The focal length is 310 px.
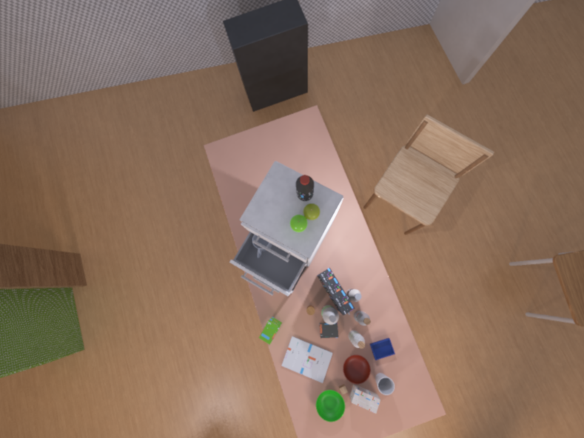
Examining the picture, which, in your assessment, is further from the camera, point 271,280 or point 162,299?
point 162,299

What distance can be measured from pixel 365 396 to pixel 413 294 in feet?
3.610

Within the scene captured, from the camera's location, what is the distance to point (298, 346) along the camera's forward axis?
161.7 centimetres

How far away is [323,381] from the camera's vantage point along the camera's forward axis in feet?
5.179

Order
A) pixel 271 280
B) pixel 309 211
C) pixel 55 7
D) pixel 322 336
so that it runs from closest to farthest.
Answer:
pixel 309 211 < pixel 271 280 < pixel 322 336 < pixel 55 7

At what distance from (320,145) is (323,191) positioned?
0.765 m

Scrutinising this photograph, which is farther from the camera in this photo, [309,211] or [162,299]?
[162,299]

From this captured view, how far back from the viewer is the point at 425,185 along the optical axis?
208.3 centimetres

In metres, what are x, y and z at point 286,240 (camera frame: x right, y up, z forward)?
(-0.019, -0.076, 1.128)

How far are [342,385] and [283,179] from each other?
1105 millimetres

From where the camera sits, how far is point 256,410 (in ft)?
7.477

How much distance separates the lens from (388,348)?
1600 mm

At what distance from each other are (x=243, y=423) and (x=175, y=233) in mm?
1545

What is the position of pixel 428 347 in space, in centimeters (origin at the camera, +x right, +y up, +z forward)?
(101.9, -95.4, 230.9)

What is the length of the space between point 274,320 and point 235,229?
1.793 ft

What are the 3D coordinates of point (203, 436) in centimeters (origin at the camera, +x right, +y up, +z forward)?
(-65.1, -159.3, 226.2)

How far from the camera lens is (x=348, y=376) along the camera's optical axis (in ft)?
5.146

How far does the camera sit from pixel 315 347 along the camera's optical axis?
5.290 feet

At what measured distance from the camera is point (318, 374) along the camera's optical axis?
5.204ft

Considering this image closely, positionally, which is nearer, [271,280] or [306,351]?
[271,280]

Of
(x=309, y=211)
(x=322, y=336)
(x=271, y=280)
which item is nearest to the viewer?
(x=309, y=211)

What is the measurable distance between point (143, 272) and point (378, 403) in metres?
1.978

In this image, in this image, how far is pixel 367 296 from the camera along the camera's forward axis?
65.34 inches
